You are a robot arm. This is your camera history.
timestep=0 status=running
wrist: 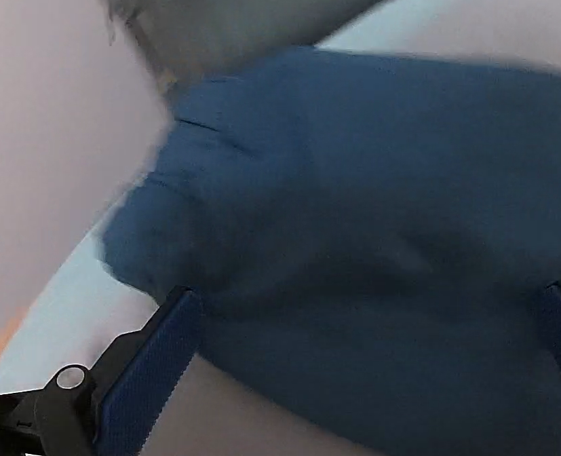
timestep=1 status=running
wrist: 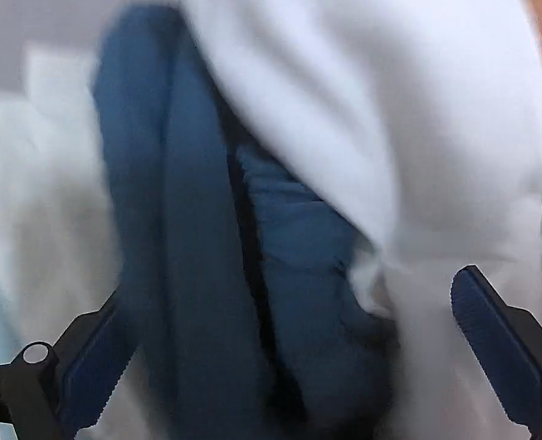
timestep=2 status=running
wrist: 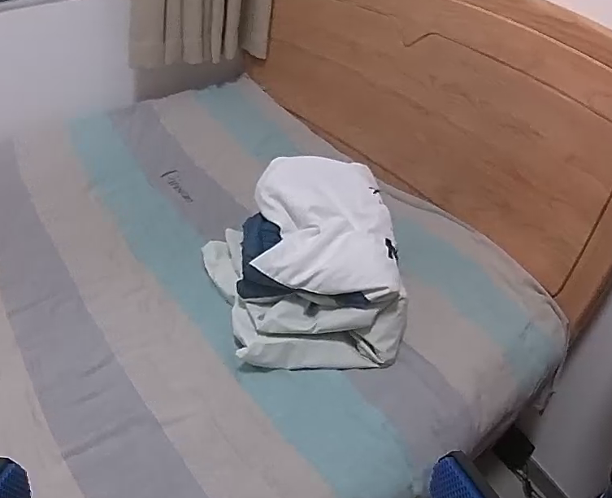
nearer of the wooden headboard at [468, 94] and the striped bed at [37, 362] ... the striped bed
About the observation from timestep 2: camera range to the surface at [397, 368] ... 80.9 centimetres
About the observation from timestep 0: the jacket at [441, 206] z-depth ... 11.8 centimetres
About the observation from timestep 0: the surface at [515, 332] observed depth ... 11.1 centimetres
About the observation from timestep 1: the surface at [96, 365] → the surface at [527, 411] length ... 10.9 centimetres
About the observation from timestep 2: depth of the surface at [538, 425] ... 119.6 centimetres
